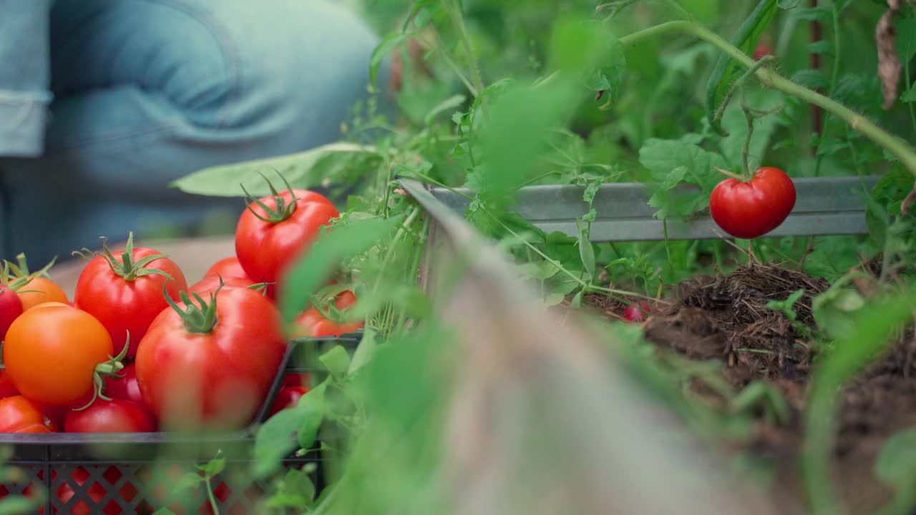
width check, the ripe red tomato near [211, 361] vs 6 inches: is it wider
No
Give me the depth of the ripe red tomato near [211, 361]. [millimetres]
Approx. 622 millimetres
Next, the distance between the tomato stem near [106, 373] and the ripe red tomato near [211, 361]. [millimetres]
Approx. 79 millimetres
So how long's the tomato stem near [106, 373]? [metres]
Approx. 0.05 metres
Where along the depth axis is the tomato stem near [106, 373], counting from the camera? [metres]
Approx. 0.66 metres
